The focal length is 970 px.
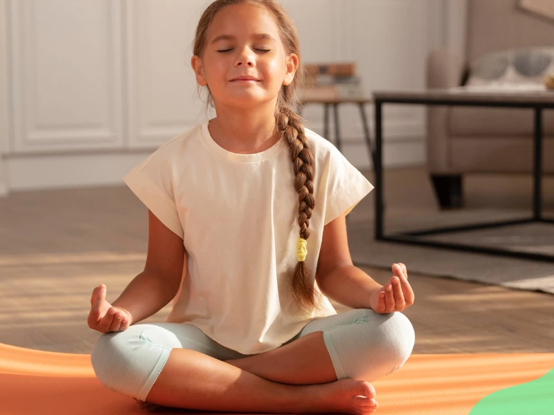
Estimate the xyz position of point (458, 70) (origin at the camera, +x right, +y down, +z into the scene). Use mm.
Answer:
(698, -530, 3773)

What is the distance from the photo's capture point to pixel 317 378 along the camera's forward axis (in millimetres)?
1218

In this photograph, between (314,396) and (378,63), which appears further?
(378,63)

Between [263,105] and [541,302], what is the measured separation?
1021 millimetres

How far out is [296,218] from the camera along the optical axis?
1285 millimetres

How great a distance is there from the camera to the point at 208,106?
1412 mm

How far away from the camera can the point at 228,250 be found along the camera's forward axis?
4.17 feet

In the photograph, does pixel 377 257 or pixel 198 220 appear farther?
pixel 377 257

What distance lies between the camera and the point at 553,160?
3.62 metres

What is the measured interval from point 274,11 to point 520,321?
0.91 metres

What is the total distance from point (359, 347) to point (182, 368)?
0.71 feet

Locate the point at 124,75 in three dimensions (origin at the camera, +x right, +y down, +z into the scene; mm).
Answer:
(-697, -603, 4431)

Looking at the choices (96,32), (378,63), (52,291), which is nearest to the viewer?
(52,291)

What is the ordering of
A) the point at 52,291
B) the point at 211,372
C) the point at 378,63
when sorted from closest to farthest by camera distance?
the point at 211,372 < the point at 52,291 < the point at 378,63

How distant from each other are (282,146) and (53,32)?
3162 mm

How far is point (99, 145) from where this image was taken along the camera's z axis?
439 centimetres

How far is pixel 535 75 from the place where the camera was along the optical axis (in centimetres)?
382

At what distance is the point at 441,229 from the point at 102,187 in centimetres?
187

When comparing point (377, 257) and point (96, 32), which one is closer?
point (377, 257)

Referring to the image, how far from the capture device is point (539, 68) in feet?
12.6

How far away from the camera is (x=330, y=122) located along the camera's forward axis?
5.00 meters

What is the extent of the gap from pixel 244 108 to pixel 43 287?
1.11 m

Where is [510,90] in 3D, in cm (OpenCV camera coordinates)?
(65, -33, 274)
